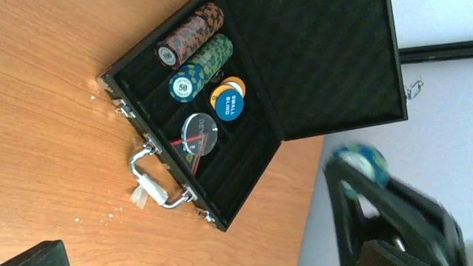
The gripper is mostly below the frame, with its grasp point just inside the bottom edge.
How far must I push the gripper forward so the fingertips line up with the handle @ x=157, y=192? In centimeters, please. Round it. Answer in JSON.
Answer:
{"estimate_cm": 28}
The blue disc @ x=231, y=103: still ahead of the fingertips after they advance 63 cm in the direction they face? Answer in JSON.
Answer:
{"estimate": false}
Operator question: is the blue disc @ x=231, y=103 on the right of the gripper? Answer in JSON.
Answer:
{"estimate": true}
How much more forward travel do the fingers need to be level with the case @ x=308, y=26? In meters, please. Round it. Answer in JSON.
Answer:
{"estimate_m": 0.40}
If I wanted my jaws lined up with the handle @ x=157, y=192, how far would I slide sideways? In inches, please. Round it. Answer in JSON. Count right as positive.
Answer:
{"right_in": -3}
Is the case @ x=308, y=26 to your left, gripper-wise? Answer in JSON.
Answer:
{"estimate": false}
